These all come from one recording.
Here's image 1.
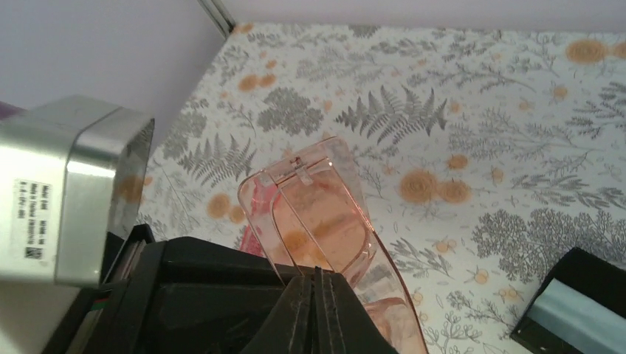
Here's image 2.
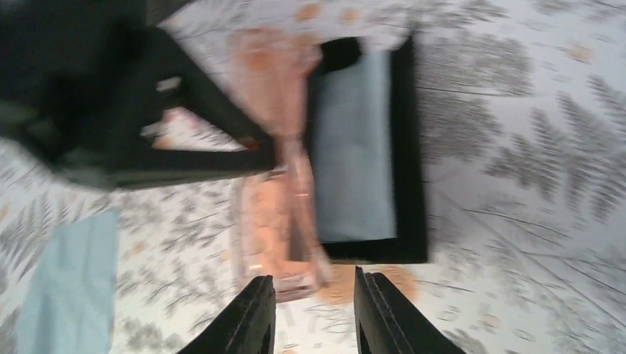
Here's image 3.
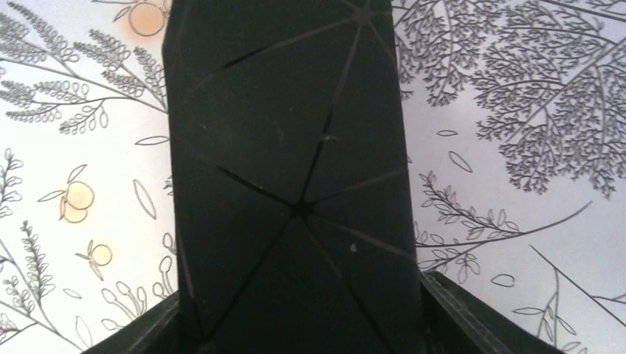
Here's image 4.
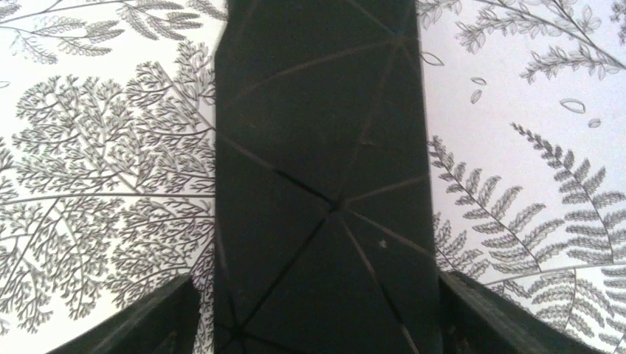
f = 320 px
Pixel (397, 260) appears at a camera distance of 89 mm.
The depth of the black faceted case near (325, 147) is 92 mm.
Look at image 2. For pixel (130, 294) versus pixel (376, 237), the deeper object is pixel (130, 294).
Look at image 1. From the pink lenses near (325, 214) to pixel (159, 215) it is 475 mm.
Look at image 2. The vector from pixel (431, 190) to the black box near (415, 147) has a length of 33 mm.
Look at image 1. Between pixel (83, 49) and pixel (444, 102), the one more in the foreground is pixel (444, 102).
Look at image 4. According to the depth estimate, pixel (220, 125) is 94 mm from the camera.
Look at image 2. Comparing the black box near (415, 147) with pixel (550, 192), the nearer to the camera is pixel (550, 192).
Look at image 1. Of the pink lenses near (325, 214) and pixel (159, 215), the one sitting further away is pixel (159, 215).
